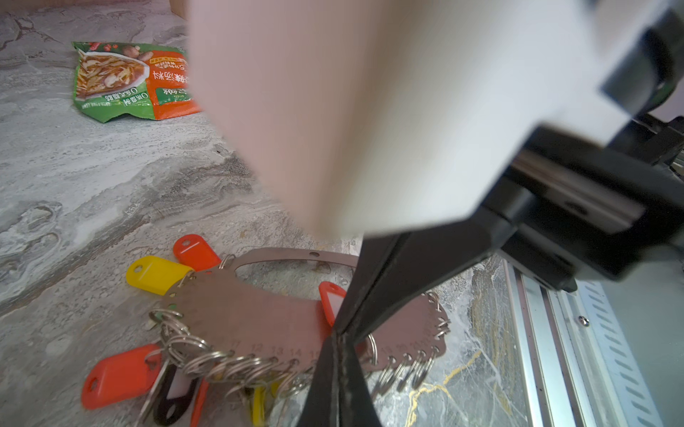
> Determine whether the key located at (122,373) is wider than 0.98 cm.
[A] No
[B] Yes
[B] Yes
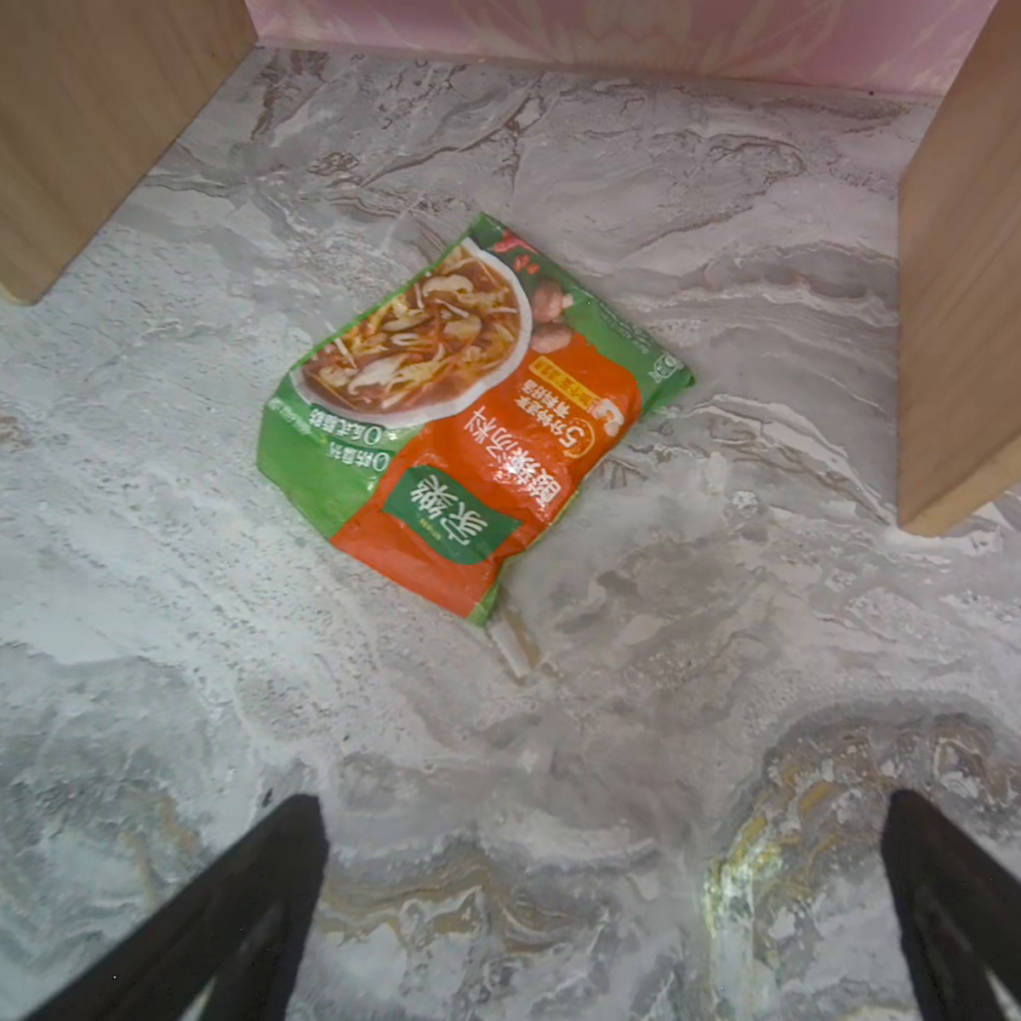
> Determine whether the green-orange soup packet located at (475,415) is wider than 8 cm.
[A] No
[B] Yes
[B] Yes
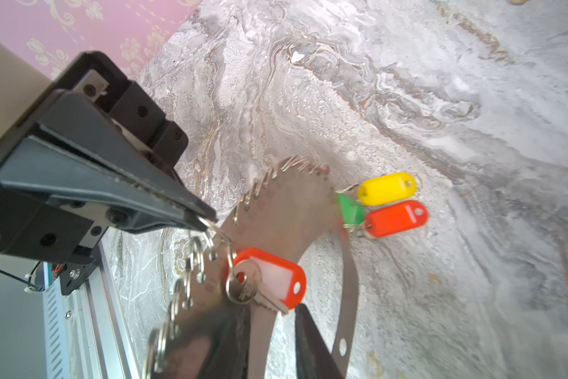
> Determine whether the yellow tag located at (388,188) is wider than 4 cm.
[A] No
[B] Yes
[A] No
